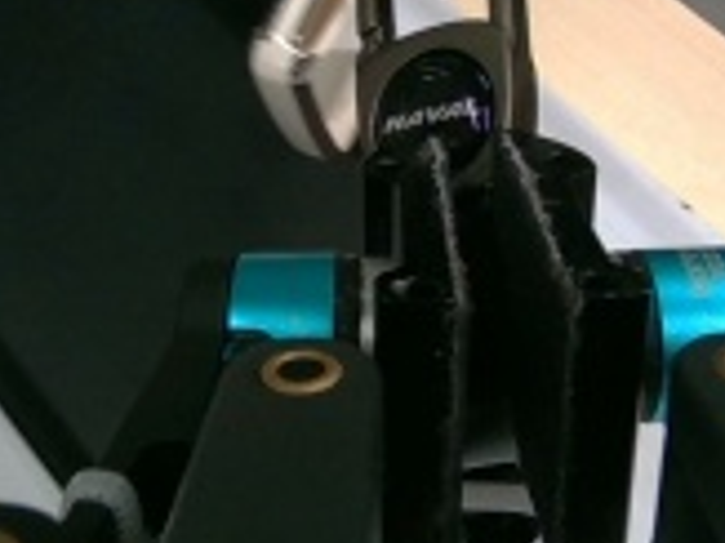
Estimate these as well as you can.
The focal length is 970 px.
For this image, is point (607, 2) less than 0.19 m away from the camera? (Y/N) N
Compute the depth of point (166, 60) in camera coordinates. 0.331 m
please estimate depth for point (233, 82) 0.329 m
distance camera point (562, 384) 0.080 m
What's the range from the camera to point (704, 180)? 0.341 m
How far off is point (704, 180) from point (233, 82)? 0.169 m
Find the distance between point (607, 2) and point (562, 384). 0.327 m
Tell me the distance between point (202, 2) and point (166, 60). 0.028 m
